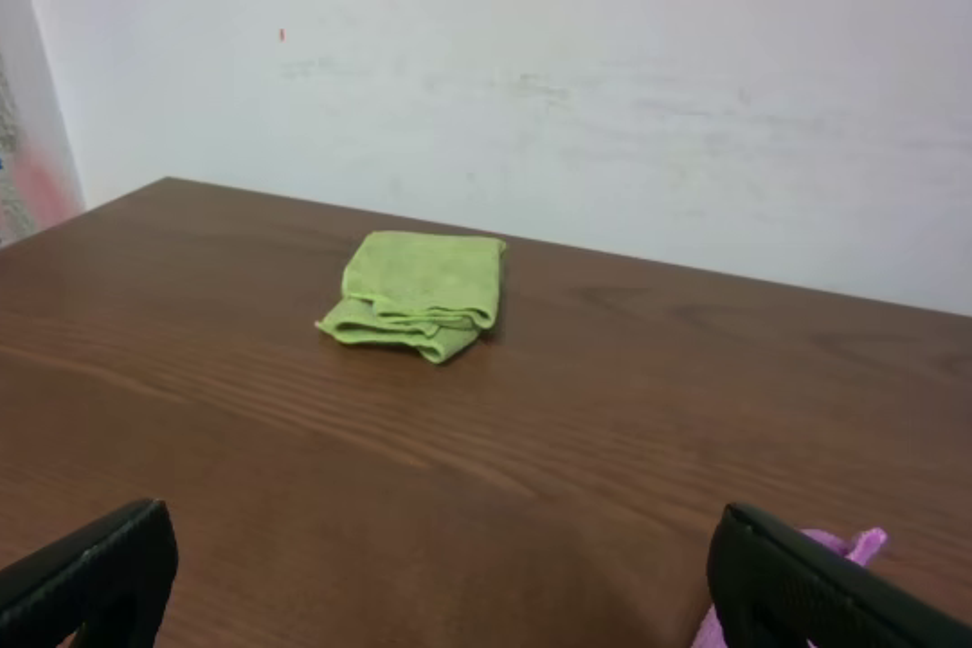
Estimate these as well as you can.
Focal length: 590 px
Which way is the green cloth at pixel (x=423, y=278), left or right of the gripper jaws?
left

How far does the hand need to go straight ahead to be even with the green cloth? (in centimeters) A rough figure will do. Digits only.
35

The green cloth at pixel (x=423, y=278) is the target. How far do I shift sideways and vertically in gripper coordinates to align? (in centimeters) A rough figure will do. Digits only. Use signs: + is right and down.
[-1, 9]

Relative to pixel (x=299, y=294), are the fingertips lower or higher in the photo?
lower

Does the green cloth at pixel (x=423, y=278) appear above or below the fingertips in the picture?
above

